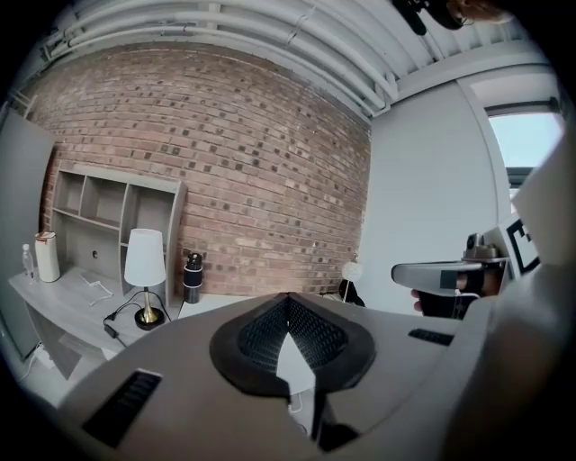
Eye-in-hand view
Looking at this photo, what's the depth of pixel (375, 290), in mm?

Approximately 943 mm.

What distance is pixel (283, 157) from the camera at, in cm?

About 78.8 cm from the camera.

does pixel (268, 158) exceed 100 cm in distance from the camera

No.

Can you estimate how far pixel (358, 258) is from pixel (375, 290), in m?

Roughly 0.314 m.

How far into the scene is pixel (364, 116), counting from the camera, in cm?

110.3 cm, roughly.

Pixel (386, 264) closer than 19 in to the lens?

No.

